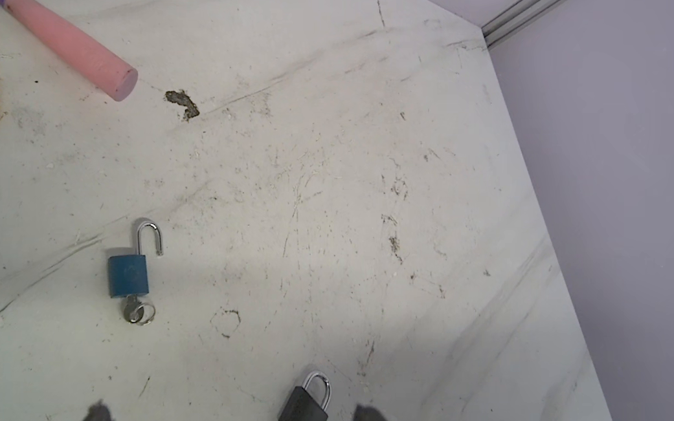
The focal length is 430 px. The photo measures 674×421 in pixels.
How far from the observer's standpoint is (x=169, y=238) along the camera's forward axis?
30.2 centimetres

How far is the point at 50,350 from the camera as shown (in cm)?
23.0

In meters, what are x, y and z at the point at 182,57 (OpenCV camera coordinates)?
(-0.135, -0.126, 0.357)

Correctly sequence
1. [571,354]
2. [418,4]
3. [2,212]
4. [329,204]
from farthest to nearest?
[418,4] > [571,354] > [329,204] > [2,212]

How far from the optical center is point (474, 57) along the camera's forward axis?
76.8 centimetres

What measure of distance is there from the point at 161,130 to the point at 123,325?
0.142 meters

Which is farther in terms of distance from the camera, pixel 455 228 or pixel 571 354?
pixel 571 354

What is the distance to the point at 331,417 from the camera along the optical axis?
14.00 inches

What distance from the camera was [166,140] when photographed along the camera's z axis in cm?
32.3

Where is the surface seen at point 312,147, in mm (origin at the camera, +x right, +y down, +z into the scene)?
(-28, -59, 435)

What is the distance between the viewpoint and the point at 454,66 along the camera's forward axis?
27.79 inches

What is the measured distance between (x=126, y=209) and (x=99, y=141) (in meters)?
0.051

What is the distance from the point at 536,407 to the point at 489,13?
0.592 m

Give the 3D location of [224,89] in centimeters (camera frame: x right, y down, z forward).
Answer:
(-10.3, -10.3, 37.9)

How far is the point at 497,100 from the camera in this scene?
2.519ft

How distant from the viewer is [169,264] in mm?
296

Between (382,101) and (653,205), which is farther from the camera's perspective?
(653,205)

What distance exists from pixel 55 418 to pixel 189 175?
0.579 ft

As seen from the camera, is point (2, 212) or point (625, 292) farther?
point (625, 292)

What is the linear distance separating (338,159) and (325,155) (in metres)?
0.019

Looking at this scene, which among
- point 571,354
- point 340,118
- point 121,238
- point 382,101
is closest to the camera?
point 121,238

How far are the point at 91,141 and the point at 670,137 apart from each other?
73.6 cm

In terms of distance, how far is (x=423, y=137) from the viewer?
22.85 inches
